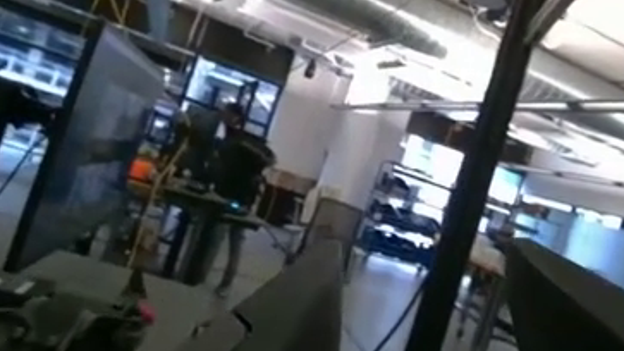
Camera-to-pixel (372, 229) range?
5.46 metres
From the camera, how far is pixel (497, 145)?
0.68 metres
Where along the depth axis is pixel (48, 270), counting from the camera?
1.25 metres
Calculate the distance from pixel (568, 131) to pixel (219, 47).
3.51 metres
